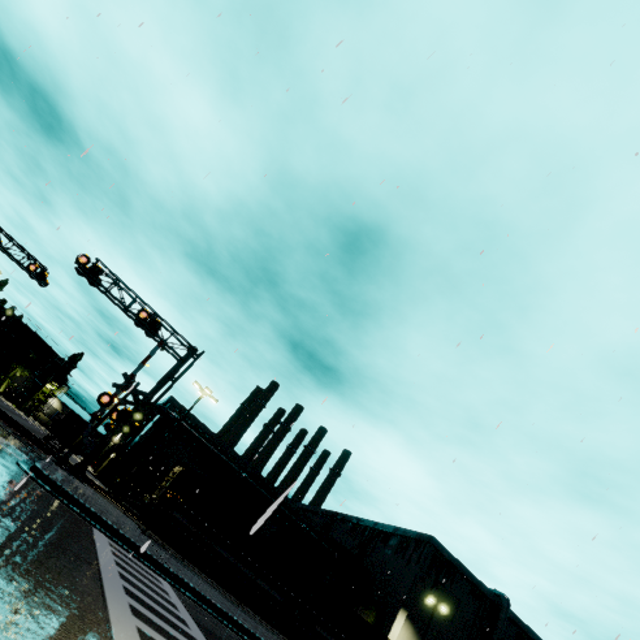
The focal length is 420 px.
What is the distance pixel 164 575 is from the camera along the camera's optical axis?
39.5 feet

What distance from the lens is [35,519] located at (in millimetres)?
7023

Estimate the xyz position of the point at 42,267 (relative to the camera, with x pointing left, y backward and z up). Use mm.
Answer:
(20426, -29736, 3714)

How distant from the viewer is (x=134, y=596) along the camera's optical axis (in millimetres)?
7168

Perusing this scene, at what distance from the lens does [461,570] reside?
4500cm

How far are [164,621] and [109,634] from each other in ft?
10.3

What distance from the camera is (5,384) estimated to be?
7381 cm

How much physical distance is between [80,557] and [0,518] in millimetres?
1888

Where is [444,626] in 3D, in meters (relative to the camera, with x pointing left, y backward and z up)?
(-13.09, -43.16, -32.86)

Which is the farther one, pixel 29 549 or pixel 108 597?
pixel 108 597

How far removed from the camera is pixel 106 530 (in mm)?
11611

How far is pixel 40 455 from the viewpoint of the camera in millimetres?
19294

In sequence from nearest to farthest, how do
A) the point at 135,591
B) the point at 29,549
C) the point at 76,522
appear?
the point at 29,549
the point at 135,591
the point at 76,522

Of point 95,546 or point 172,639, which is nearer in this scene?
point 172,639

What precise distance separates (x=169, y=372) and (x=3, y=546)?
741 inches

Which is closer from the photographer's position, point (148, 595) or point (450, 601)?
point (148, 595)

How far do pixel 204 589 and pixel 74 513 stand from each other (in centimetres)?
635

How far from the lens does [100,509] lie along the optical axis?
548 inches

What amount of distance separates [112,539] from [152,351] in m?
11.4

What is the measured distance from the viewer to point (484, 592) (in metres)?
45.8

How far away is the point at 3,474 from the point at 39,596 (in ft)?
20.2

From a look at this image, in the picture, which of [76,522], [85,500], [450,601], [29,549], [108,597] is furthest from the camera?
[450,601]

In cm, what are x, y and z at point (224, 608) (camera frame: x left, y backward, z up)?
(335, -1368, -1004)
